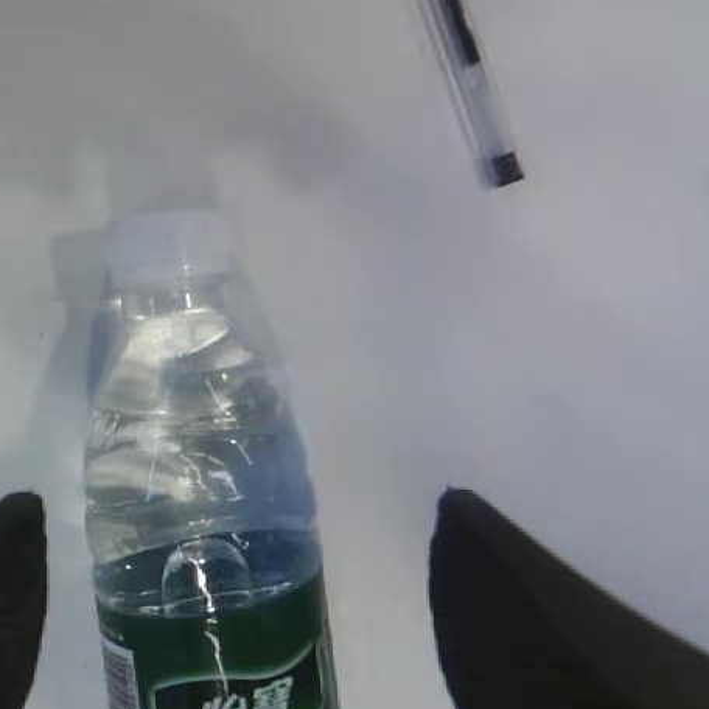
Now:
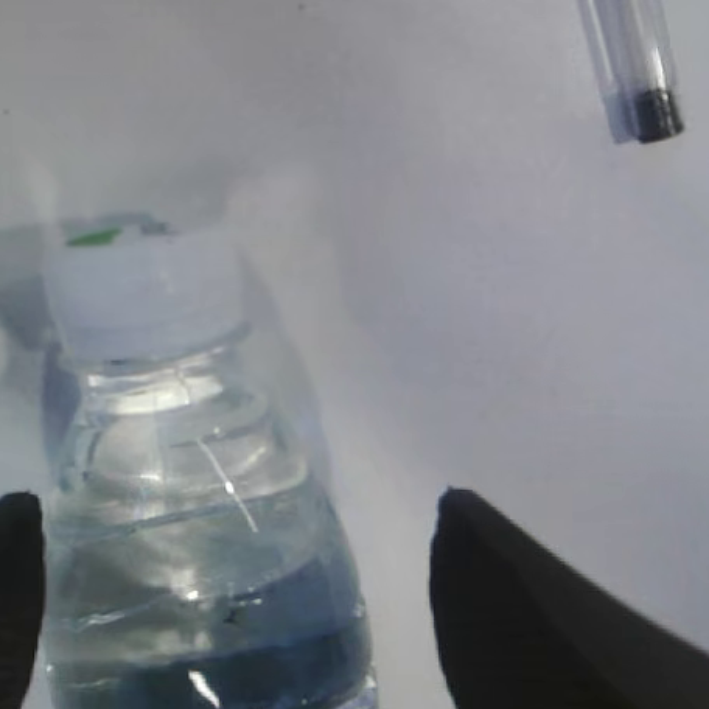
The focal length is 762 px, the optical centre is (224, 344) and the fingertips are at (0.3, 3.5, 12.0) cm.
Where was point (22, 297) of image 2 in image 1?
[81, 279]
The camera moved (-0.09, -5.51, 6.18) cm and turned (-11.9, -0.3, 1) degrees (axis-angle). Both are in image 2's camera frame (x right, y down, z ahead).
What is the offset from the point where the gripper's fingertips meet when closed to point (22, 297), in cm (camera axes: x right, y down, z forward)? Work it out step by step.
Match in image 1: (81, 279)
Lens distortion: small
Corrected for the turn = (81, 279) rotated by (11.9, 0.3, -1) degrees = (77, 117)
Shift in y = 117 - 297 = -180 px
Pixels from centre = 117 - 344 = -227 px
Depth = (focal length * move down - pixels from centre * move ahead) / shift = (762 * (-5.51) - (-227) * 6.18) / (-180) = (-4198.62 - (-1402.86)) / (-180) = -2795.76 / (-180) = 15.5 cm
Right of the camera = (x - centre x) * depth / focal length = (22 - 224) * 15.5 / 762 = -4.1 cm
Down from the camera = (y - centre y) * depth / focal length = (297 - 344) * 15.5 / 762 = -1.0 cm
From the fingertips = (right, down, depth) - fingertips = (-4.1, -1.0, 15.5) - (0.3, 3.5, 12.0) = (-4.4, -4.5, 3.5) cm
If I closed now, would that point be between the fingertips? no
